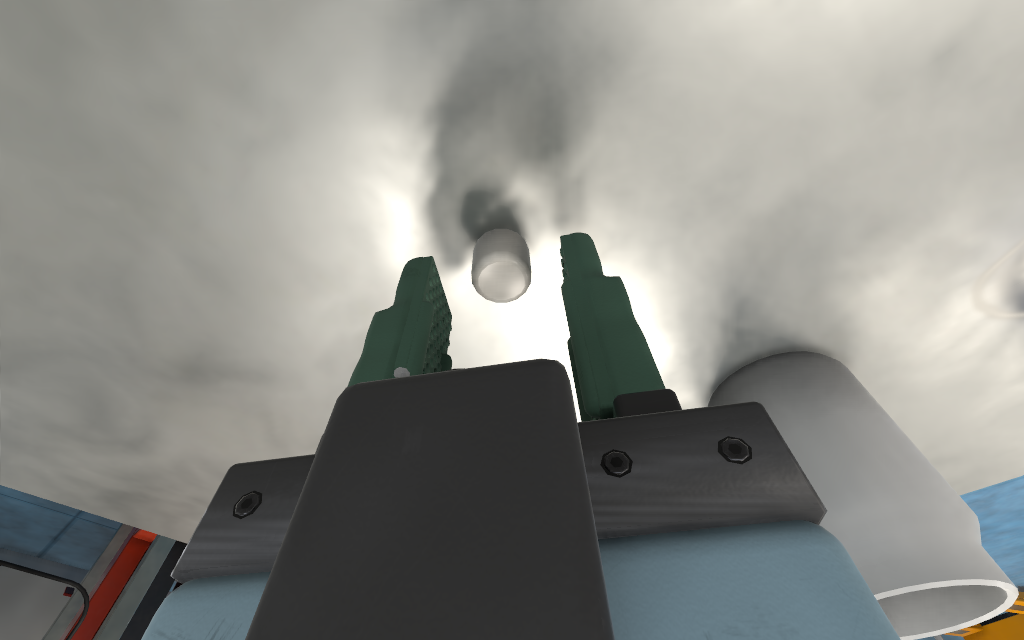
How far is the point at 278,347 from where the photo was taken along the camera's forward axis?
0.201 m

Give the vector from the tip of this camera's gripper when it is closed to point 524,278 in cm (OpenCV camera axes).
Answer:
(0.8, 0.0, -0.4)

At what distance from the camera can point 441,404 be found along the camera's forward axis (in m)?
0.053

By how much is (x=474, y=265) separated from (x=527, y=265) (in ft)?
0.062

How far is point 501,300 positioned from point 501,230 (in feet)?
0.087

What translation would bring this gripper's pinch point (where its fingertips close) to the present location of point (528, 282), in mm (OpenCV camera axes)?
(9, 2, -2)

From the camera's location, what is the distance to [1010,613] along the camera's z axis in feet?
8.394

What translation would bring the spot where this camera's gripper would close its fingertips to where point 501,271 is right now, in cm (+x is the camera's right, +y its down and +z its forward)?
(0.0, -0.2, -0.6)

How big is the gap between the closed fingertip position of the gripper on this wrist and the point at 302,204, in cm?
7.8

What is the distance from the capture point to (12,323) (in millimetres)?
190

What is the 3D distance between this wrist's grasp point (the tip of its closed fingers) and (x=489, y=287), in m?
0.006

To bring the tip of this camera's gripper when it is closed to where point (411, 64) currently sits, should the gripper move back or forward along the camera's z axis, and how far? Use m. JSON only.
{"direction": "back", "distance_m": 0.027}

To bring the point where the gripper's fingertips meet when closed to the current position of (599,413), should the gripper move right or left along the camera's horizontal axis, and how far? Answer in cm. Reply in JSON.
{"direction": "right", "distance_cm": 2.2}

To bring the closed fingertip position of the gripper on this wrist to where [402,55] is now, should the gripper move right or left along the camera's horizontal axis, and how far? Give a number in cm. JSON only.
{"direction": "left", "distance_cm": 2.9}

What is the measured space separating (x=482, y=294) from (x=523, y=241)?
26 millimetres

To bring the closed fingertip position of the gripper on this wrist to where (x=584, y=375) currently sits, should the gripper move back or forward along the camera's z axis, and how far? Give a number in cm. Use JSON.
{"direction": "back", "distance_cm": 6.1}

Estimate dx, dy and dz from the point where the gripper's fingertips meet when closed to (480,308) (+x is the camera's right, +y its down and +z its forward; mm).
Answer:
(-10, 10, 32)

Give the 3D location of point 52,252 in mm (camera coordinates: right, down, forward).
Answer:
(-179, -26, 168)

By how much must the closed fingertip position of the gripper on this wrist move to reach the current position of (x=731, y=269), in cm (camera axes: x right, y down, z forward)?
(9.4, -0.6, 2.2)

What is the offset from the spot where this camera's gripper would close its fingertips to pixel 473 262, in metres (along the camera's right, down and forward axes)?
(-0.011, -0.006, 0.000)
